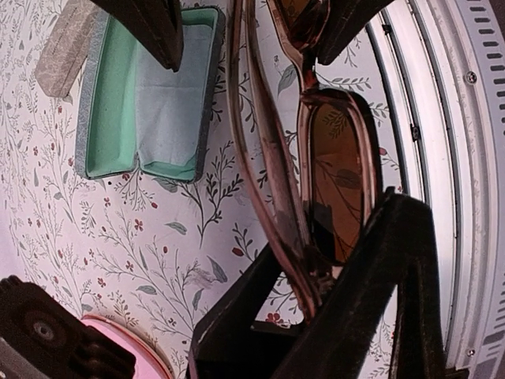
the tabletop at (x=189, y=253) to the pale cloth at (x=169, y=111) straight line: 14.2 centimeters.
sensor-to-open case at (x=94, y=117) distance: 17.9 centimeters.
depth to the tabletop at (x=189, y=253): 26.6 centimeters.
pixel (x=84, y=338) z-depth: 6.7 centimeters.
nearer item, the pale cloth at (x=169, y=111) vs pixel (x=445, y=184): Pixel (x=445, y=184).
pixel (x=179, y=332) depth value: 29.8 centimeters.
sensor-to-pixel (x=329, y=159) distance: 7.3 centimeters.
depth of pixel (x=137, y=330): 32.6 centimeters.
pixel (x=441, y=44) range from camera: 15.8 centimeters.
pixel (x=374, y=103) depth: 18.9 centimeters.
